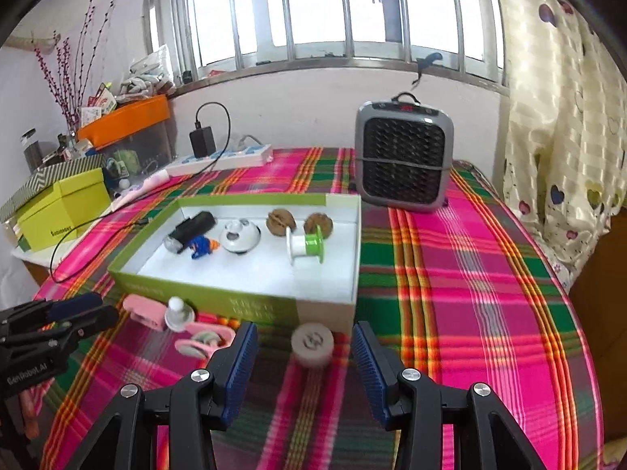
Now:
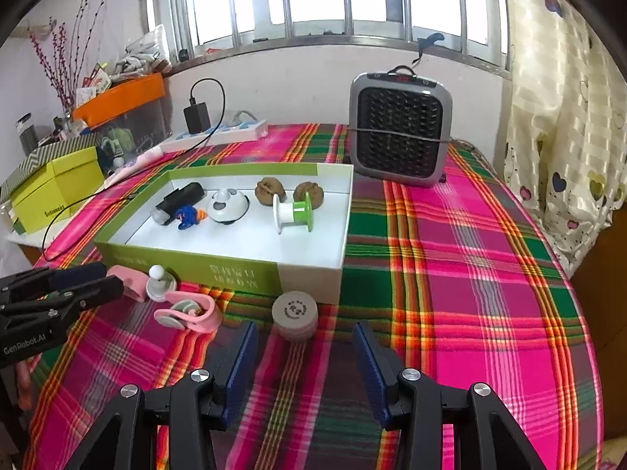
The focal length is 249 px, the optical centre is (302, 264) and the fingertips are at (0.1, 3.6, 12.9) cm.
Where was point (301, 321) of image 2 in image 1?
[319, 351]
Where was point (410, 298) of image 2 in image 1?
[417, 325]
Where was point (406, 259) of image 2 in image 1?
[412, 287]
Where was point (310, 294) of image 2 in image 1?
[326, 326]
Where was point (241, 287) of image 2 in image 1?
[259, 318]
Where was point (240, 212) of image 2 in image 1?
[253, 242]
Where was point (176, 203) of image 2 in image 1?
[188, 232]
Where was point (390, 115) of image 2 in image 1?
[395, 145]
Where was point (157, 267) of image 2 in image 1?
[176, 299]
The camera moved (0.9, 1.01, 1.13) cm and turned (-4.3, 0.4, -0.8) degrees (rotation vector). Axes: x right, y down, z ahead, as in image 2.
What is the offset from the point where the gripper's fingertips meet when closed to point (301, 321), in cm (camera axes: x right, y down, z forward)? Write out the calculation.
In image 1: (319, 351)
Lens distortion: small
With the camera's turn undone = (319, 351) rotated by (4.3, -0.4, 0.8) degrees = (316, 331)
Disparity in x = 316 - 301 = 15 px
Pixels from centre = 316 - 302 = 14 px
Depth = (focal length × move right - pixels from centre × move ahead) / disparity = (249 × 0.9 - 14 × 1.13) / 15 = (224.1 - 15.82) / 15 = 208.28 / 15 = 13.9 cm
Right of the camera = (x - centre x) × depth / focal length = (301 - 302) × 13.9 / 249 = -0.1 cm
Down from the camera = (y - centre y) × depth / focal length = (321 - 264) × 13.9 / 249 = 3.2 cm
From the fingertips = (right, down, depth) - fingertips = (-0.1, 3.2, 13.9) - (0.1, 3.6, 12.9) = (-0.2, -0.4, 1.0) cm
If I closed now, would that point be between the fingertips? maybe
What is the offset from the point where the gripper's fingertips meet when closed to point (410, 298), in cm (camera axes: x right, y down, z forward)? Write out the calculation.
In image 1: (417, 325)
Lens distortion: too large to triangulate
Estimated depth ≈ 16.1 cm
Right of the camera ≈ 7.5 cm
Down from the camera ≈ 2.4 cm
From the fingertips = (right, down, depth) - fingertips = (7.5, 2.4, 16.1) - (0.1, 3.6, 12.9) = (7.4, -1.2, 3.2) cm
If I closed now, would that point be between the fingertips? no
